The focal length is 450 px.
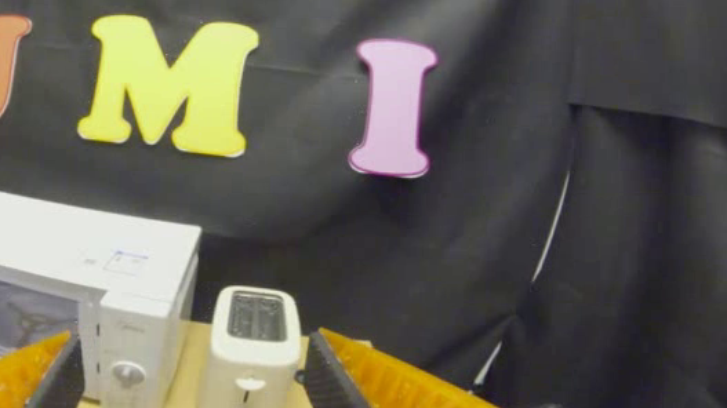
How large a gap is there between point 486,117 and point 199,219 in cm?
66.9

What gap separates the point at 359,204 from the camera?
926 millimetres

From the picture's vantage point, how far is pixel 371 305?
3.257ft

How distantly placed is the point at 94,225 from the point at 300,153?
43.9 cm

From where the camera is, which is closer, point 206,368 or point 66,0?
point 206,368

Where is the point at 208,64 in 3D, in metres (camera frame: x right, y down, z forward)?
(-0.303, -0.329, 0.820)

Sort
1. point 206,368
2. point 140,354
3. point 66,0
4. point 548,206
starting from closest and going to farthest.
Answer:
point 140,354, point 206,368, point 66,0, point 548,206

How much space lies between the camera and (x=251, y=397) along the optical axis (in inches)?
21.12

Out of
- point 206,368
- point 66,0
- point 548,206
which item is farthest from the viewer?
point 548,206

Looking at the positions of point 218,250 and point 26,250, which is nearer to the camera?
point 26,250

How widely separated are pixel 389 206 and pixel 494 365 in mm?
614

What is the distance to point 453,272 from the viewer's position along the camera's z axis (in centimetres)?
100.6

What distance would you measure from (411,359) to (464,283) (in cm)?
25.0

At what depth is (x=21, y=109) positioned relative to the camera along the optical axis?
701 millimetres

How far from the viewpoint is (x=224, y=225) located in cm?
88.0

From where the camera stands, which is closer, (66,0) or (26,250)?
(26,250)

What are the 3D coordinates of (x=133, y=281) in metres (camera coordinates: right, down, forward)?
(-0.270, 0.113, 0.470)

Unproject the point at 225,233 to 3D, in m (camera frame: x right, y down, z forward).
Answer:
(-0.285, 0.072, 0.884)

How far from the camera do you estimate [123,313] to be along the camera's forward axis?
1.372 feet

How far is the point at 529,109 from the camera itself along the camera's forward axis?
3.099ft

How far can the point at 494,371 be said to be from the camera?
110.5 centimetres

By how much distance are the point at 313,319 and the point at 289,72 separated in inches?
24.12

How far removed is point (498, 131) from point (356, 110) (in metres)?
0.330
